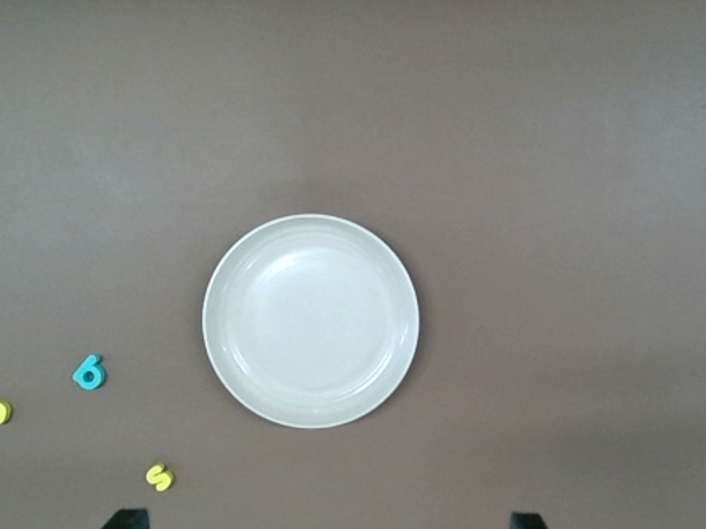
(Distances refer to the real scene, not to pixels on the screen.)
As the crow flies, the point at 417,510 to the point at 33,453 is 385 millimeters.
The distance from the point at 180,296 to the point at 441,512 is 331 millimeters.
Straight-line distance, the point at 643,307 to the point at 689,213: 98 millimeters.
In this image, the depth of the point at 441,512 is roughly 588 millimeters.
